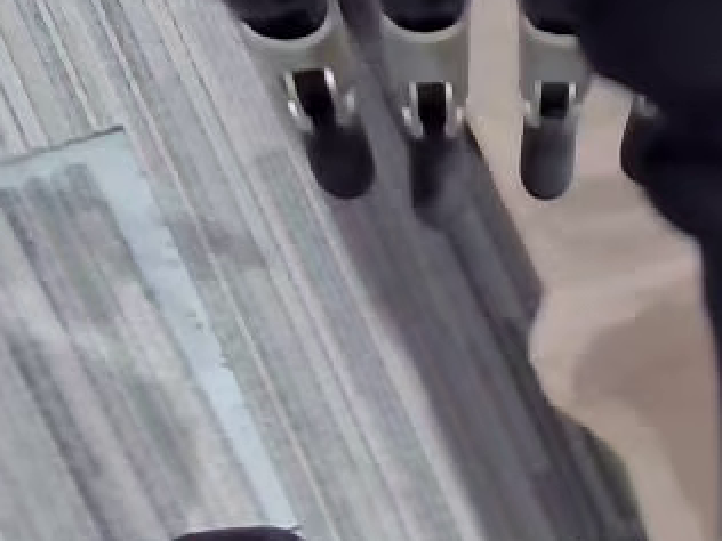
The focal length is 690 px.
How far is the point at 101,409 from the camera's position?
557mm

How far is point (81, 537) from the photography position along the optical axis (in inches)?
21.10

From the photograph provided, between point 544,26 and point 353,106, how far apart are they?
0.05 meters

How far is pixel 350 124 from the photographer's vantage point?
0.16 m

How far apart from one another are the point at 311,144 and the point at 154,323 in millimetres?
441

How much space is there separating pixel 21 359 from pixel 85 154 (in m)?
0.16

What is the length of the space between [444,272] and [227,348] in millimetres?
189

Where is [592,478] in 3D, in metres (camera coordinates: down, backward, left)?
(0.186, -0.582, -0.206)

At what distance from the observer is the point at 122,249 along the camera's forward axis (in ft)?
1.91

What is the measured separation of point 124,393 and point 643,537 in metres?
0.45

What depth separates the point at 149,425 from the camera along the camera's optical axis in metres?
0.56

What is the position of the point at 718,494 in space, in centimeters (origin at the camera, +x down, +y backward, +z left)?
(11.3, -31.5, -17.9)

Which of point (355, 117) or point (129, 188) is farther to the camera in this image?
point (129, 188)

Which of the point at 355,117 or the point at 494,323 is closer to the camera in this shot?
the point at 355,117

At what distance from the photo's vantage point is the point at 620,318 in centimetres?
32.1

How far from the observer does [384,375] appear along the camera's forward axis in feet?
1.91

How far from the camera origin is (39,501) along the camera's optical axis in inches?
21.23

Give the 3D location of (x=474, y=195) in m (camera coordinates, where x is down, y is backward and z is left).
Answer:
(-0.070, -0.625, -0.104)

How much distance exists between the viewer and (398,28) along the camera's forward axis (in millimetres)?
135

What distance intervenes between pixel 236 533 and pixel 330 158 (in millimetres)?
439
